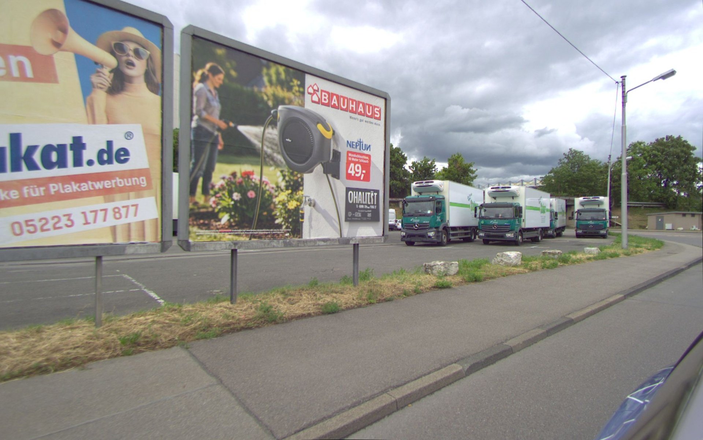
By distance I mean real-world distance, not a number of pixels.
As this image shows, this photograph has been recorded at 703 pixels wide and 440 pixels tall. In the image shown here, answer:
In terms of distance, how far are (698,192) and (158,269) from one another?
89484 mm

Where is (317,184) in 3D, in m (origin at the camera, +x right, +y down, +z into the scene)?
(-0.47, -0.50, 5.98)

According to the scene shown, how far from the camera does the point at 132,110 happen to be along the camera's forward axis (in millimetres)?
4230

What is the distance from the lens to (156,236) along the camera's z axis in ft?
14.4

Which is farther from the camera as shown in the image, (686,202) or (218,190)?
(686,202)

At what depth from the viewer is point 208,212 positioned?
4.81 meters

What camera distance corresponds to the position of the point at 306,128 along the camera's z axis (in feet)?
19.0

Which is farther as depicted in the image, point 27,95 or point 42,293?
point 42,293

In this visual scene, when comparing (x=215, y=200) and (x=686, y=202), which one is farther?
(x=686, y=202)

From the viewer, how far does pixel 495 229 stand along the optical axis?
74.5 ft

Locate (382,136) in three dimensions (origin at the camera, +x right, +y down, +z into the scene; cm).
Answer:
(68, -145, 692)

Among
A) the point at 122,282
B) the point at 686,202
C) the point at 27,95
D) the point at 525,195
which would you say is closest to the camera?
the point at 27,95

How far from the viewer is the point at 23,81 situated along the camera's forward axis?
11.8ft

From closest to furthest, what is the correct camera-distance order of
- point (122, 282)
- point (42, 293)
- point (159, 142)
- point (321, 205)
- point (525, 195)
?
point (159, 142)
point (321, 205)
point (42, 293)
point (122, 282)
point (525, 195)

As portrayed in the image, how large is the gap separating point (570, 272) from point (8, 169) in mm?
11227

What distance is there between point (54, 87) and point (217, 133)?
1.70 metres

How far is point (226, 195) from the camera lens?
196 inches

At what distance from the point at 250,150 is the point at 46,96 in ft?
7.27

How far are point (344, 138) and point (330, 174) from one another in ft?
2.18

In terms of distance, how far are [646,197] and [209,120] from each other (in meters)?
92.8

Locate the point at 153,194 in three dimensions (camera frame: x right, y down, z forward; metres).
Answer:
(-2.33, -0.25, 4.39)

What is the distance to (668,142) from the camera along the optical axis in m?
72.8

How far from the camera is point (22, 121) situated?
3.61 metres
